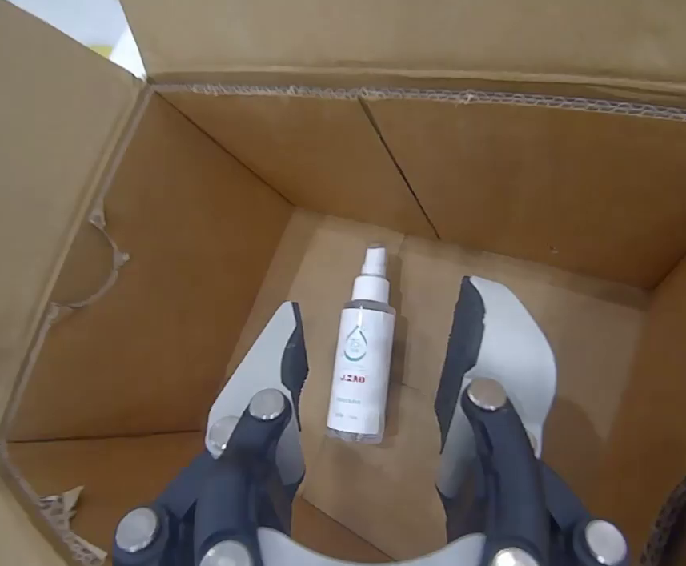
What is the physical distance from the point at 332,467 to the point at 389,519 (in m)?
0.06

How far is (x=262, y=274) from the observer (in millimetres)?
352

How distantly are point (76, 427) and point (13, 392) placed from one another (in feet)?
0.14

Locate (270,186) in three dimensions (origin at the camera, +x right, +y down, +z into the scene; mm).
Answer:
(-59, -81, 333)

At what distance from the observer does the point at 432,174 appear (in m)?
0.21

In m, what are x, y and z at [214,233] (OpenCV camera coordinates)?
(-0.097, -0.038, 0.307)

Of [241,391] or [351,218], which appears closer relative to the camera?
[241,391]

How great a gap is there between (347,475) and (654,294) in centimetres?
23.7

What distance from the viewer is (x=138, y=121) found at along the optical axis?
250mm

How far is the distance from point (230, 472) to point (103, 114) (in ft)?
0.79

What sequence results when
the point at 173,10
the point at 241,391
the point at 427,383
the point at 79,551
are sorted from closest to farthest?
1. the point at 241,391
2. the point at 79,551
3. the point at 173,10
4. the point at 427,383

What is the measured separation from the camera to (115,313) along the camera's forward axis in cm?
26.3

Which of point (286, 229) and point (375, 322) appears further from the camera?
point (286, 229)

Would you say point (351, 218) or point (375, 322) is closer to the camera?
point (375, 322)

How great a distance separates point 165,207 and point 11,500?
18.4 centimetres

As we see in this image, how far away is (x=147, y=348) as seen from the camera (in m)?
0.28

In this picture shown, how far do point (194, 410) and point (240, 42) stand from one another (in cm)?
26.9

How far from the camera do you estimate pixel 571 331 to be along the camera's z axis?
0.23 m

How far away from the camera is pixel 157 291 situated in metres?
0.28

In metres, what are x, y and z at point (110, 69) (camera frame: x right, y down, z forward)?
(-0.134, -0.124, 0.237)

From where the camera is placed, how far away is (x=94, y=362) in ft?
0.85

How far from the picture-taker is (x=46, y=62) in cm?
21.5

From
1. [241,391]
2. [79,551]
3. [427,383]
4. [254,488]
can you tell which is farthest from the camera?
[427,383]
